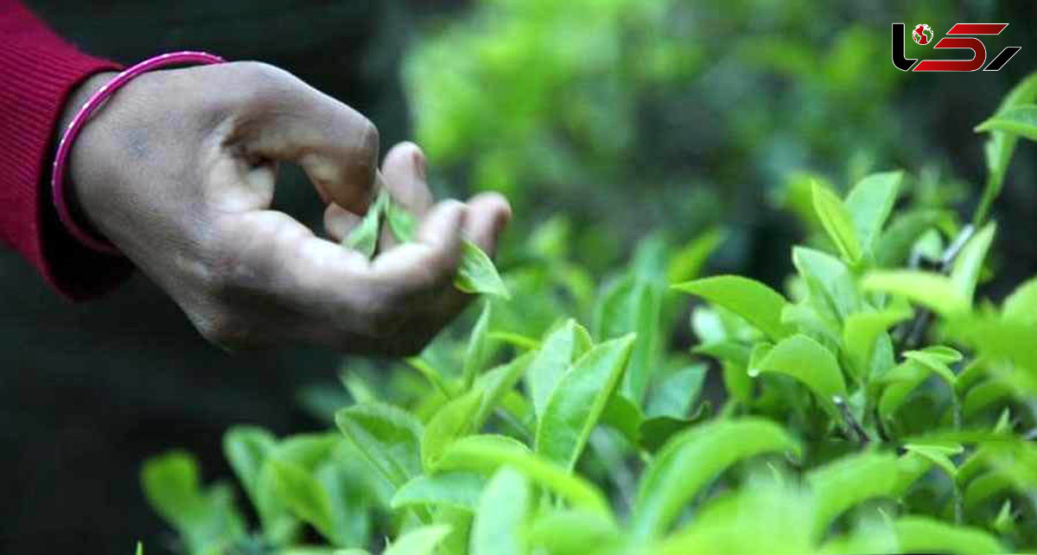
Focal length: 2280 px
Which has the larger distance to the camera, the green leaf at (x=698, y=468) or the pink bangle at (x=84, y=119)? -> The pink bangle
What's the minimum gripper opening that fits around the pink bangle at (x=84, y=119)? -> 6 cm
